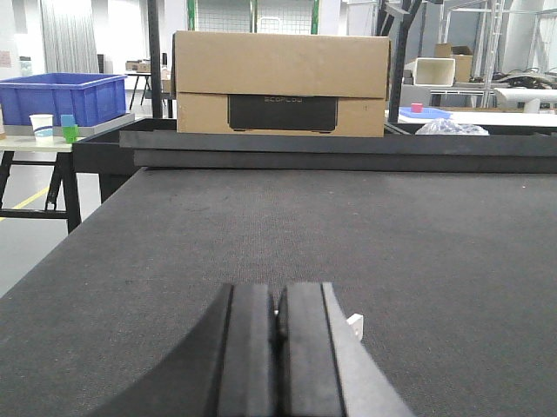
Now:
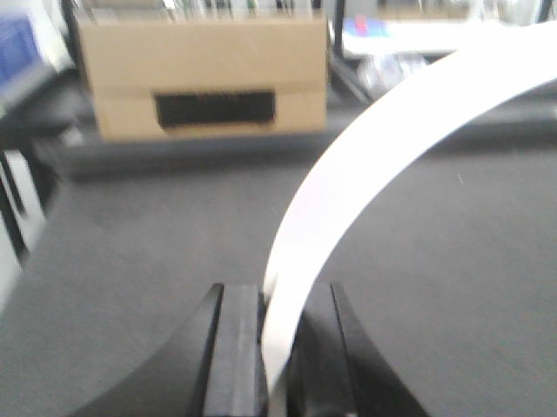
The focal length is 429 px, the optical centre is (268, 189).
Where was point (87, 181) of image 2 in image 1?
[158, 170]
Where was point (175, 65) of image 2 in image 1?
[249, 69]
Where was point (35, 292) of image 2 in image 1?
[105, 222]
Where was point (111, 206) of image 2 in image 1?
[178, 183]
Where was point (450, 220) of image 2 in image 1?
[514, 212]
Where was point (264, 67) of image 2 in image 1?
[328, 76]
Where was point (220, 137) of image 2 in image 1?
[283, 137]
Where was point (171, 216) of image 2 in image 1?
[232, 191]
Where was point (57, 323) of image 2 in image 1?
[124, 239]
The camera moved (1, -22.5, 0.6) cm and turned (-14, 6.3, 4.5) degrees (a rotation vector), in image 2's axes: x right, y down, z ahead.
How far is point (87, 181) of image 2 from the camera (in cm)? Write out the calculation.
Match in image 1: (158, 170)
Lens distortion: small
Without the rotation = (158, 170) rotated by (14, -6.3, -4.5) degrees = (95, 70)
Shift in y = 70 - 181 = -111 px
Pixels from centre = 70 - 189 = -119 px
Depth = (focal length * move down - pixels from centre * move ahead) / shift = (429 * (-22.5) - (-119) * 0.6) / (-111) = (-9652.5 - (-71.4)) / (-111) = -9581.1 / (-111) = 86.3 cm
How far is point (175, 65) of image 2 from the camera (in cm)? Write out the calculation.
Match in image 1: (249, 69)
Lens distortion: small
Without the rotation = (249, 69) rotated by (14, -6.3, -4.5) degrees = (181, -53)
Shift in y = -53 - 65 = -118 px
Pixels from centre = -53 - 189 = -242 px
Depth = (focal length * move down - pixels from centre * move ahead) / shift = (429 * (-22.5) - (-242) * 0.6) / (-118) = (-9652.5 - (-145.2)) / (-118) = -9507.3 / (-118) = 80.6 cm
